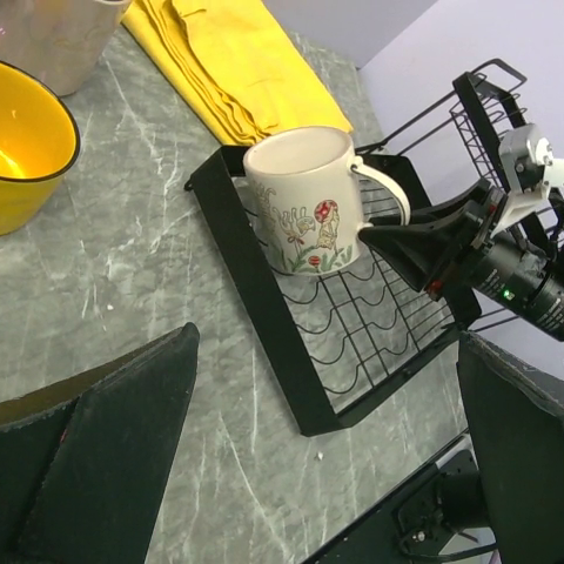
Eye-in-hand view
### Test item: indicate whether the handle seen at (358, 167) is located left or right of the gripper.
Right

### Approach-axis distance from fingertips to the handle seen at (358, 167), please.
25.5 centimeters

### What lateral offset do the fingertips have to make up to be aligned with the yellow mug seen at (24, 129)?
Left: 22.3 centimeters

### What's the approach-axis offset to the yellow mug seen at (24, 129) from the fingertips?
20.3 centimeters

